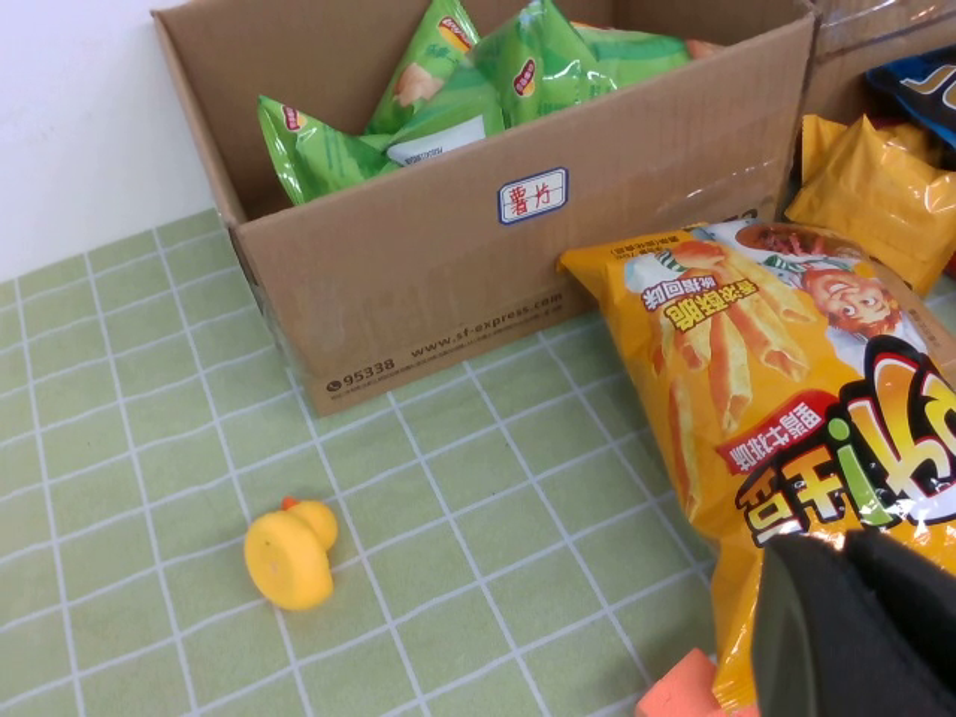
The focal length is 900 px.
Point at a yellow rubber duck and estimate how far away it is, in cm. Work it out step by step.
Position in the image: (290, 553)
Edge pixels: (285, 608), (294, 499)
Size in the image = √((294 − 285)² + (608 − 499)²) = 109 px
Real size ≈ 5.3 cm
Depth = focal length × real size / size in the image = 900 × 5.3 / 109 = 43.8 cm
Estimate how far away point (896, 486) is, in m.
0.372
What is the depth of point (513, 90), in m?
0.452
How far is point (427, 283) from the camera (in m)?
0.465
